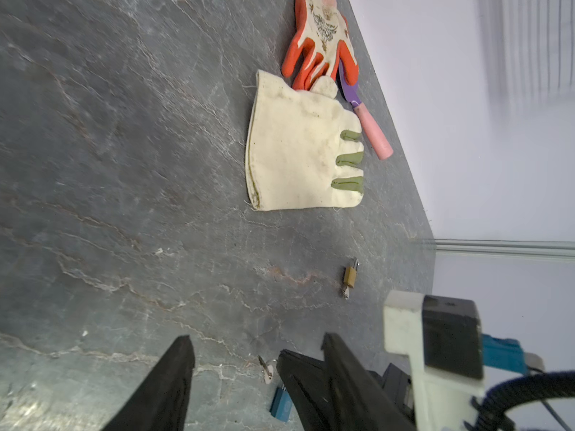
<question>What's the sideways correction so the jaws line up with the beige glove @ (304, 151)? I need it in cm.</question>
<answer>Best guess: 6.9 centimeters to the right.</answer>
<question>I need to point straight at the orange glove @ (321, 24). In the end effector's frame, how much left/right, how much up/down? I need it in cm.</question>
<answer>It's 9.6 centimeters to the right and 15.2 centimeters up.</answer>
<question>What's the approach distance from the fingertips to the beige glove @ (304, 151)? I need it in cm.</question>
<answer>24.1 centimeters more.</answer>
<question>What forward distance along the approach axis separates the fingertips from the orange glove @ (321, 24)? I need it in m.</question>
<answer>Something like 0.333 meters.</answer>
